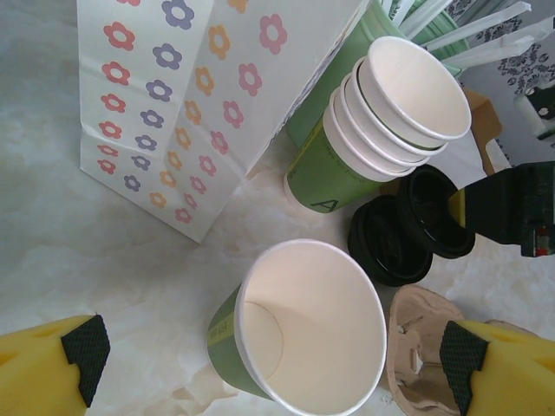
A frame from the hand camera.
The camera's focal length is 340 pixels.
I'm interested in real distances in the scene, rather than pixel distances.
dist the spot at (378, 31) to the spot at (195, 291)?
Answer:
248 millimeters
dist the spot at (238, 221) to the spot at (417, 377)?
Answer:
218 millimeters
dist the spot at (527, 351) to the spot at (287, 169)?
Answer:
299 millimeters
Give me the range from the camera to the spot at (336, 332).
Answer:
215 millimeters
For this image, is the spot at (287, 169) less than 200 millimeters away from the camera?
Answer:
No
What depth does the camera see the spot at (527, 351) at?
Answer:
72 millimeters
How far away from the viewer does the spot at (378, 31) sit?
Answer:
265 millimeters
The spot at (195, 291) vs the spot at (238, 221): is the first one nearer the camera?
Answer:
Yes
